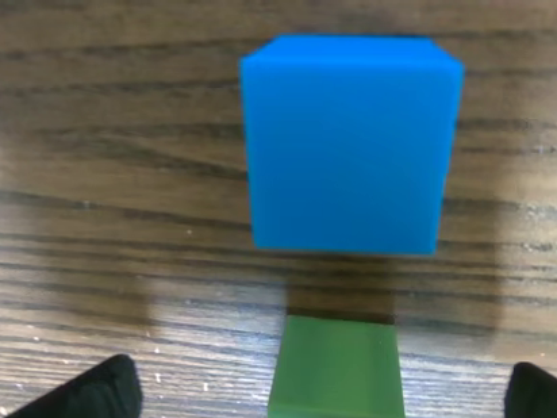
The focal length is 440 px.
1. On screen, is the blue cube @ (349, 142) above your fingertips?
yes
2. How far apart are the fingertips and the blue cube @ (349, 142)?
around 6.2 centimeters
